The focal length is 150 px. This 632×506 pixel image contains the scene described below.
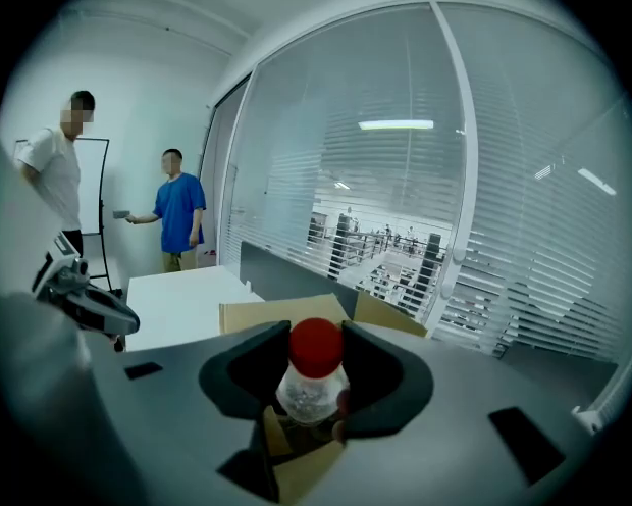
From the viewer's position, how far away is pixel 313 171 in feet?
1.856

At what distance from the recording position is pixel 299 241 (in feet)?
2.138

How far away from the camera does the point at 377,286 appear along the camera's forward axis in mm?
466

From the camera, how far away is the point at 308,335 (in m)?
0.094

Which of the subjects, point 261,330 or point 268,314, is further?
point 268,314

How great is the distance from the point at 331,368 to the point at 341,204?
1.638 feet

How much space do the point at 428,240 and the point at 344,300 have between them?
12.04 inches

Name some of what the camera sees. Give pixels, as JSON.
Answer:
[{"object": "bottle", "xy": [312, 390]}]

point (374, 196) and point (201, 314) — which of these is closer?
point (374, 196)

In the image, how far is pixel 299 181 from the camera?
61.4 centimetres

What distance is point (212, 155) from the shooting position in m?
1.601

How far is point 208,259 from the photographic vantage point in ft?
6.253

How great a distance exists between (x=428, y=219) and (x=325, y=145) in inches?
17.69

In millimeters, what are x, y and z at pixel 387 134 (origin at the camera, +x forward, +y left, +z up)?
(380, -228, 370)

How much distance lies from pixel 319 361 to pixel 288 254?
0.624 meters

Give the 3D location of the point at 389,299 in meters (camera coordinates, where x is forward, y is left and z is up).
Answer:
(0.441, -0.228, -0.145)

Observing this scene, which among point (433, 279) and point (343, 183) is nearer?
point (433, 279)

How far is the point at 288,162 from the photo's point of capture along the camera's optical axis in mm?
629
